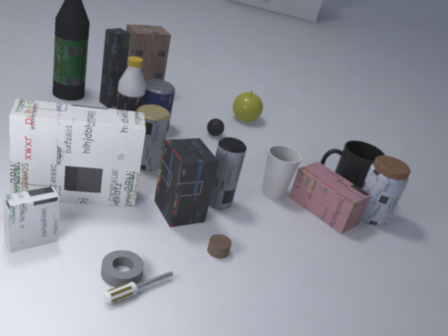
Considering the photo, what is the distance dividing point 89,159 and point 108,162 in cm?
3.1

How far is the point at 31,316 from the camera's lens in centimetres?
66.9

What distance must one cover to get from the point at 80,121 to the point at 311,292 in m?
0.466

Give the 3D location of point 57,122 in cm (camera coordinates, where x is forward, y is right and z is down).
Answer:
(80.1, -26.5, -7.3)

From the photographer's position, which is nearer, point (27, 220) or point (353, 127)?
point (27, 220)

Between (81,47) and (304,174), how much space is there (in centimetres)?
59.2

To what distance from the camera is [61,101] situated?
1211 mm

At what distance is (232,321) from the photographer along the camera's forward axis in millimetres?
733

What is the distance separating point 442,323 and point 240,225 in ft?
1.231

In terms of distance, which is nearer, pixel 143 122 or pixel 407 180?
pixel 143 122

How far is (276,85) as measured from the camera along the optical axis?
1.611 meters

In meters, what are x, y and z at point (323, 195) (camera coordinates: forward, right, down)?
(0.988, 0.195, 0.054)

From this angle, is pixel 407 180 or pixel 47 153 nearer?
pixel 47 153

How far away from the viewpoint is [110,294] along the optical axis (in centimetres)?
70.3

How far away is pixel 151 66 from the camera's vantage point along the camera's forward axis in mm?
1276

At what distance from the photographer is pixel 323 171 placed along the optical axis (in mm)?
1027

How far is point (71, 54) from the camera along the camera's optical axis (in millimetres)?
1161
